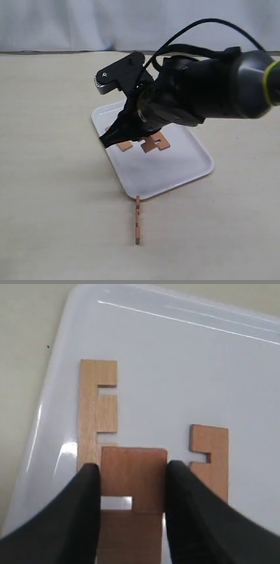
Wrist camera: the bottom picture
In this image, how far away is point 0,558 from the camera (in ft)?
0.19

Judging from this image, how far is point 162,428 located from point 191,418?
2.3 cm

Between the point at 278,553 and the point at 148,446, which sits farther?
the point at 148,446

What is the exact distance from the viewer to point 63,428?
215 millimetres

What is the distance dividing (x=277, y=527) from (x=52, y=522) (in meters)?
0.20

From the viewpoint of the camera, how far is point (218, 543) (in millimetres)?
67

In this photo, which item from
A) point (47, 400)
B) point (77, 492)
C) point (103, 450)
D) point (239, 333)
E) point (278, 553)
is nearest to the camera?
point (278, 553)

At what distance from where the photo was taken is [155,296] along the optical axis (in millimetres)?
250

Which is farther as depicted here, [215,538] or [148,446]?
[148,446]

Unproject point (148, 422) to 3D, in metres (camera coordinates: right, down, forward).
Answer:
(0.006, -0.001, 0.229)

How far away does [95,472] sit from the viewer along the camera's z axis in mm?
107

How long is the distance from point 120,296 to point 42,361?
3.14 inches

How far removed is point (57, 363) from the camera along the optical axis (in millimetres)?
224

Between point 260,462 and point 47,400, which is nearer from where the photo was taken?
point 47,400

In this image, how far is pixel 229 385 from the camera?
251 mm

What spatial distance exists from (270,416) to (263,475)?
45 mm

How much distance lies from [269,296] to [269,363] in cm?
6.6

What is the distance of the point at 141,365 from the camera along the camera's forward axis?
239 mm

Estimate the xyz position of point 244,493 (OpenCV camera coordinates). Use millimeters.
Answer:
(71, 47, 231)

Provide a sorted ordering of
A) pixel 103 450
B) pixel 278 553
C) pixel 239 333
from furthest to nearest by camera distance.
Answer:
pixel 239 333, pixel 103 450, pixel 278 553

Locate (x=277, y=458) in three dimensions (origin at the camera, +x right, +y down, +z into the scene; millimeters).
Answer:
(99, 25, 243)

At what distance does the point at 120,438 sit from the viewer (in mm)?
222

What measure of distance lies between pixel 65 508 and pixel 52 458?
132 mm
